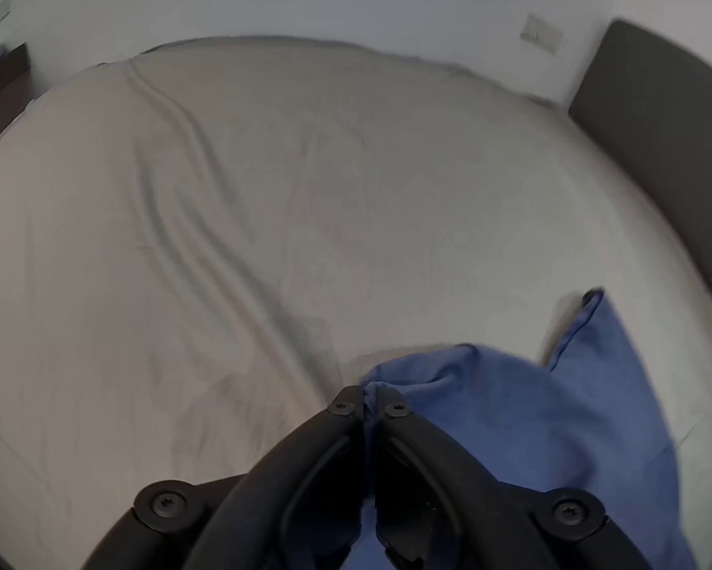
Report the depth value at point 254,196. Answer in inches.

about 10.2 inches

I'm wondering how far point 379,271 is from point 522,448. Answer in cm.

about 17.9 centimetres

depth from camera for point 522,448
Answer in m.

about 0.160 metres

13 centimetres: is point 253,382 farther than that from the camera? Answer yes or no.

yes

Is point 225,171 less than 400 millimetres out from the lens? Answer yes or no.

yes

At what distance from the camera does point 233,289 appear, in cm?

about 20.2 centimetres

